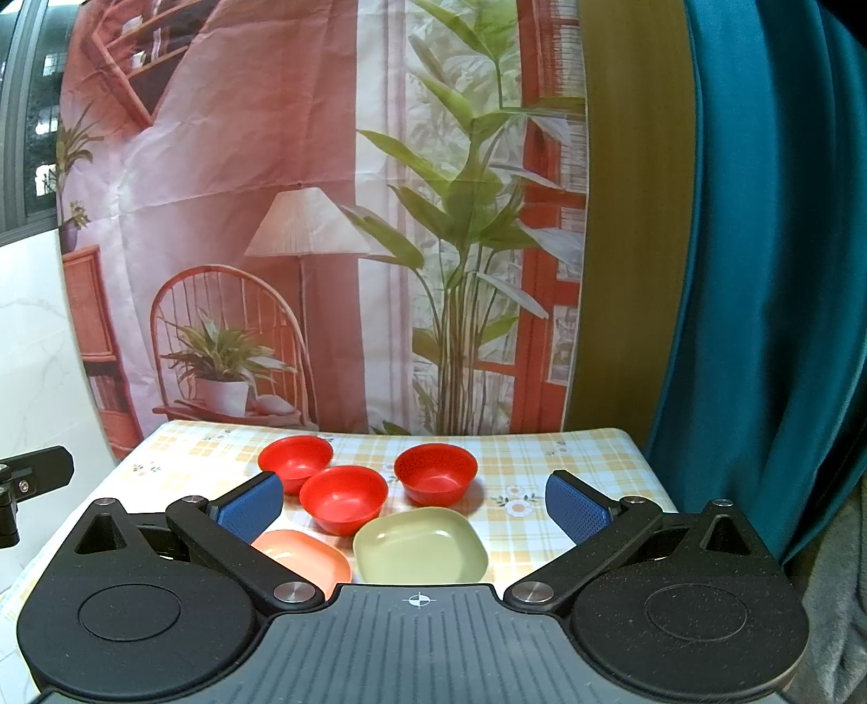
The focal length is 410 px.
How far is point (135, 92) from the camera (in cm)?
57.1
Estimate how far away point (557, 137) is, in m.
0.566
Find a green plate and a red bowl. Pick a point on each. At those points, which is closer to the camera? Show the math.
Green plate: at (422, 546), depth ≈ 49.3 cm
Red bowl: at (344, 497), depth ≈ 56.7 cm
Comparison: 49.3 < 56.7
Closer to the camera: green plate
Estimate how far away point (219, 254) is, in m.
0.722
